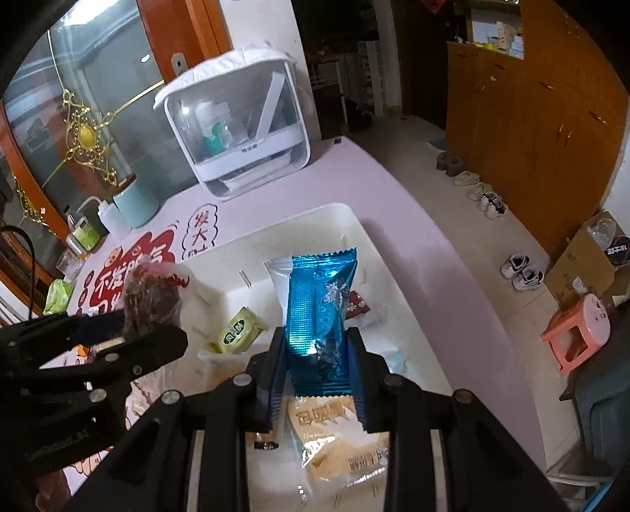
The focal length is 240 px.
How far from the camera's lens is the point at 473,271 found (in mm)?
1081

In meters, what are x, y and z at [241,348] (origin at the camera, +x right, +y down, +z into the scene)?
(-0.091, 0.095, 0.276)

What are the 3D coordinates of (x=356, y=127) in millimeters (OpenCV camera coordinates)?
(438, -1525, 2205)

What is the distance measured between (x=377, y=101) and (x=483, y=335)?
3.10m

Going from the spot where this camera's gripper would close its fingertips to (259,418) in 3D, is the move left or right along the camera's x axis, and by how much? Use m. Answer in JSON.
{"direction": "left", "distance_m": 0.019}

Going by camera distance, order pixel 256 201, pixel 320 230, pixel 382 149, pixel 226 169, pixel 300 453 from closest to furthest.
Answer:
1. pixel 300 453
2. pixel 320 230
3. pixel 226 169
4. pixel 256 201
5. pixel 382 149

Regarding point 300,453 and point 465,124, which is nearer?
point 300,453

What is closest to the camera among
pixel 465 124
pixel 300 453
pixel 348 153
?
pixel 300 453

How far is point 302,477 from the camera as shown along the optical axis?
0.18m

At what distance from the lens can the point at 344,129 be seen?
213.7 cm

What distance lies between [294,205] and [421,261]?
0.25m

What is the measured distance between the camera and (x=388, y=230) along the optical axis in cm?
36.3

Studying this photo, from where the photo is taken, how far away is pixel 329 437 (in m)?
0.18

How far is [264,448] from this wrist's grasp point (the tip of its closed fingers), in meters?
0.15

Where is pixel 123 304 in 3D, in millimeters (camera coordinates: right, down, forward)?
(-111, 19, 106)

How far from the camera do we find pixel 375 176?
454mm

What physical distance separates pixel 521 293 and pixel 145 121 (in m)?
1.72

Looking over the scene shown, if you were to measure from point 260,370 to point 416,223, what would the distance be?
0.35 m

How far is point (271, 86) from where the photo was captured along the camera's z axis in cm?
35.0

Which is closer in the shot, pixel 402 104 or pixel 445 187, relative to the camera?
pixel 445 187

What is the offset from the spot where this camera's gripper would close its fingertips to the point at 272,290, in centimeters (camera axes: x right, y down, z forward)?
(-6.1, -1.0, 20.1)

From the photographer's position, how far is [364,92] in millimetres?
2282

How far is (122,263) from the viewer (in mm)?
469

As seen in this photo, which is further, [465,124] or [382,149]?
[382,149]

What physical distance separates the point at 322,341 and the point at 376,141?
2.42 metres

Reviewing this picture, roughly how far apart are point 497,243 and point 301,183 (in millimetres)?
1294

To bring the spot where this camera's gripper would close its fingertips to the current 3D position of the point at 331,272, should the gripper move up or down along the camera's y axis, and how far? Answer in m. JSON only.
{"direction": "up", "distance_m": 0.036}
